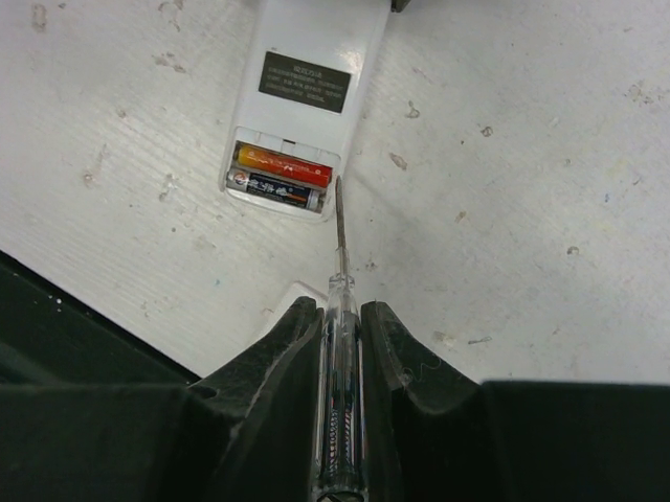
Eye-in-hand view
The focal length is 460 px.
Question: 15cm — is the surface at (x=430, y=196) closer than that to the camera?
Options: Yes | No
Answer: No

Question: From the camera's viewpoint, is the surface at (x=375, y=359) closer in than the surface at (x=214, y=132)?
Options: Yes | No
Answer: Yes

Question: In this picture, how far from the camera is the surface at (x=199, y=124)?
Options: 11.6cm | 21.7cm
Answer: 21.7cm

Question: Find the distance between the surface at (x=638, y=27) and the camera.
Options: 6.5cm | 11.5cm | 20.4cm
Answer: 20.4cm

Question: Depth of the surface at (x=492, y=289) from the viewer?
Options: 13.5cm | 23.7cm | 41.8cm
Answer: 23.7cm

